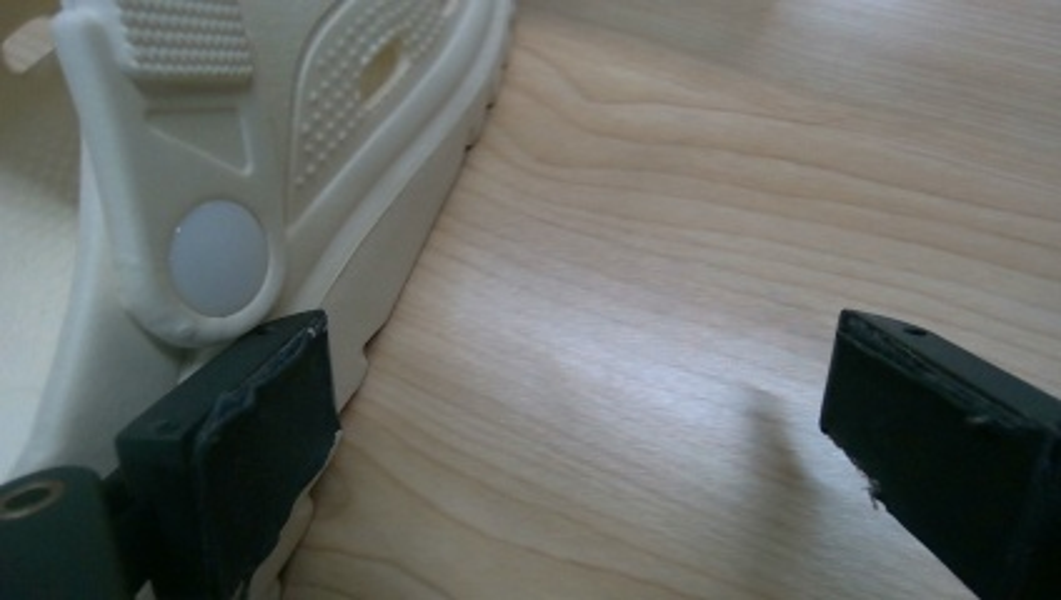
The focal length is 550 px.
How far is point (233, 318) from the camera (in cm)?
7.0
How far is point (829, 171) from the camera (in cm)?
13.5
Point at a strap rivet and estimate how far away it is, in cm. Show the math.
Pixel: (218, 258)
Endpoints: (180, 295), (255, 221)
Span in pixels = sqrt((255 - 180)^2 + (295 - 221)^2) = 105 px
Real span ≈ 1.3 cm
Distance = focal length * real span / span in pixels = 550 * 1.3 / 105 = 6.8 cm
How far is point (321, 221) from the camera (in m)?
0.091
